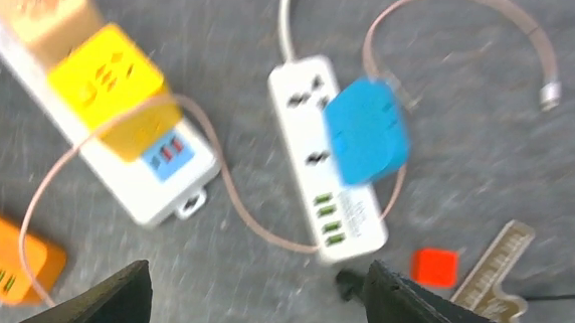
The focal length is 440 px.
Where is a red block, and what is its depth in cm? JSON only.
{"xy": [436, 267], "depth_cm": 31.6}
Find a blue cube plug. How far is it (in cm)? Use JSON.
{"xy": [366, 131], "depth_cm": 28.8}
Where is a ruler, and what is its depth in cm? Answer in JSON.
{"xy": [497, 269], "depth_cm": 32.8}
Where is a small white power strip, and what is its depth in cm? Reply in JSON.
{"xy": [328, 158], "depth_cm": 32.6}
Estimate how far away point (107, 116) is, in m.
0.277
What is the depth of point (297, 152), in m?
0.328
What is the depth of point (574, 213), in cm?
34.4
